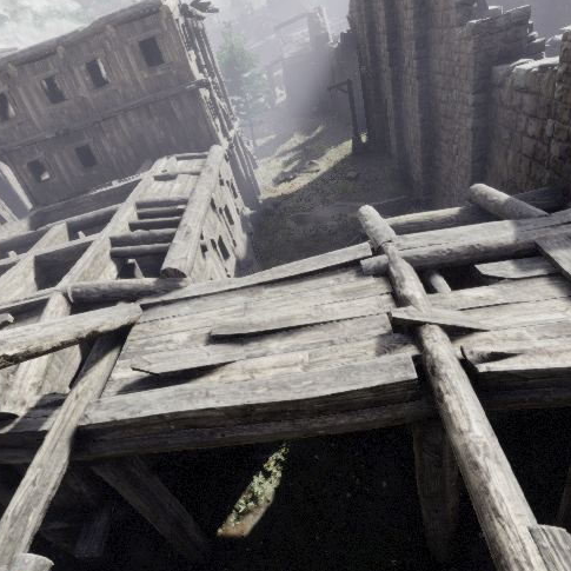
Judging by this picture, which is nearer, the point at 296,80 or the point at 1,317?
the point at 1,317

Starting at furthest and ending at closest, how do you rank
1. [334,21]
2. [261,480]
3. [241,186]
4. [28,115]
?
[334,21] → [241,186] → [28,115] → [261,480]

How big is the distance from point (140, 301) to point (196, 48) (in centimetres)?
1378

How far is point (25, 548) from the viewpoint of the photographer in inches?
155

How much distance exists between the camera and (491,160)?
37.9 ft

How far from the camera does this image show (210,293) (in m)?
6.64

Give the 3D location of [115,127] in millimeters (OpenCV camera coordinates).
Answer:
(-7199, -6679, 15228)

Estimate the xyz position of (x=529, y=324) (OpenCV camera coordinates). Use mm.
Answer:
(2872, 457, 4770)

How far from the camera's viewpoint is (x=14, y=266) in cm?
862

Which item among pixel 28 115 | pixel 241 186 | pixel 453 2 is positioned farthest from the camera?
pixel 241 186

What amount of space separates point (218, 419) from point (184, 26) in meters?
16.3

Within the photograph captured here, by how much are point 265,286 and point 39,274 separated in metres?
6.39

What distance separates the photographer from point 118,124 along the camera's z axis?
15174 mm

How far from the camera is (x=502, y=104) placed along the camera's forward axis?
404 inches

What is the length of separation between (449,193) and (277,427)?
1392 centimetres

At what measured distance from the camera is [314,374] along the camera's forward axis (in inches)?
180

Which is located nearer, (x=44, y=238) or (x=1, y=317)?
(x=1, y=317)

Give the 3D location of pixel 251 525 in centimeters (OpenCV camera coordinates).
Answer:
(-81, 544, 862)

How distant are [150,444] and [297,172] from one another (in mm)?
23950

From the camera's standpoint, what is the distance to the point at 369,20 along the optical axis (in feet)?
70.6

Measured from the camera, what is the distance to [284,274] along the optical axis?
6.43 meters

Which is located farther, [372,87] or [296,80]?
[296,80]

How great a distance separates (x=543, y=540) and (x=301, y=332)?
317 centimetres
